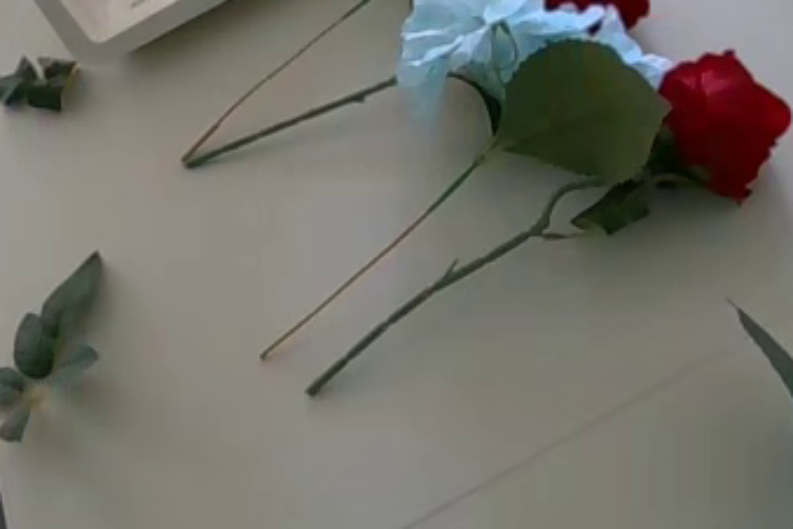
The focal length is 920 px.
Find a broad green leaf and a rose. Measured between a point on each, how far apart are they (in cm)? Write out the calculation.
Broad green leaf: pixel (574, 106), depth ≈ 49.9 cm
Rose: pixel (719, 118), depth ≈ 48.7 cm
Offset in the image plane ≈ 7.5 cm
Depth offset = 49.9 - 48.7 = 1.2 cm
Distance = √(offset in the image plane² + depth offset²) = √(7.5² + 1.2²) = 7.6 cm
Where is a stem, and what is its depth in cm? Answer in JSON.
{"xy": [539, 225], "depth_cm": 54.6}
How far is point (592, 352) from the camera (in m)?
0.502
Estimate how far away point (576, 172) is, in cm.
52.3
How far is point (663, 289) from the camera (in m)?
0.509
